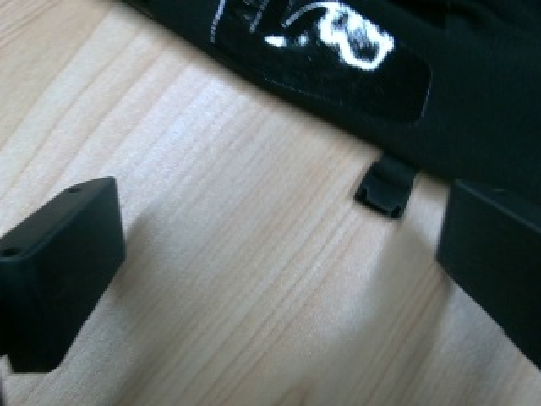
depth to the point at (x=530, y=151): 0.096 m
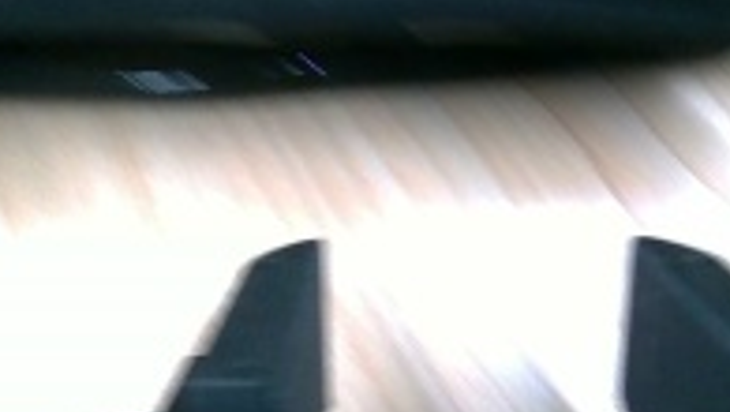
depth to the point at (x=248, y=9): 0.137 m
